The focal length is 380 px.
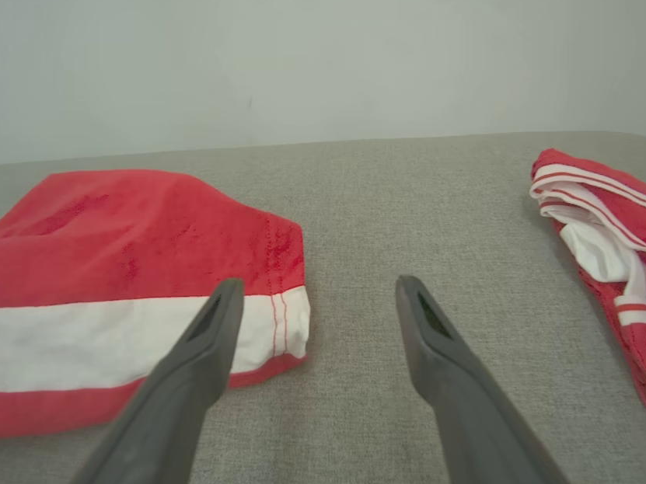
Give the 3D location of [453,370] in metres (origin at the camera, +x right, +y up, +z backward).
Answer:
(0.027, -0.026, -0.075)

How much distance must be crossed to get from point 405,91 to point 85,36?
0.458m

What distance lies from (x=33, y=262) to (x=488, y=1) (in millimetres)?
571

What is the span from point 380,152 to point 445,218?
0.466 feet

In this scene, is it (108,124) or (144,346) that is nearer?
(144,346)

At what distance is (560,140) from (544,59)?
7.51 inches

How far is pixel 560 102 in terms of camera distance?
0.559 m

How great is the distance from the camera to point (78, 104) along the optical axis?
0.612 m

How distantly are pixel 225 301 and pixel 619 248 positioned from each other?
0.703 feet

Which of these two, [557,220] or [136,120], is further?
[136,120]

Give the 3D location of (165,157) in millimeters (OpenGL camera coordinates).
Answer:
(-172, 92, -426)

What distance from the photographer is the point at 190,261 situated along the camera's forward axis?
0.181 metres

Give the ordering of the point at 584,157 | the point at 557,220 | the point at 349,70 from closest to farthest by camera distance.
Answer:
the point at 557,220, the point at 584,157, the point at 349,70

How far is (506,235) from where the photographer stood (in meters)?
0.258

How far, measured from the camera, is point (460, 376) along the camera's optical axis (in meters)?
0.073

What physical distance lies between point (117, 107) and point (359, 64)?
1.233 ft

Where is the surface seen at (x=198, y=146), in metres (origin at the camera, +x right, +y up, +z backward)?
(-0.203, 0.155, -0.638)

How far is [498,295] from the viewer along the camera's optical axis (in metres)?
0.217

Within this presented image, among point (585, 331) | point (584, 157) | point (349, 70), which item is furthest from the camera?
point (349, 70)

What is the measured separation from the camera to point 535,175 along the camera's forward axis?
262 millimetres

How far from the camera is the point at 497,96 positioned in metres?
0.564

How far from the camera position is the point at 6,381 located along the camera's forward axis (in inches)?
6.10

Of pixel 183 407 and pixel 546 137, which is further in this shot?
pixel 546 137
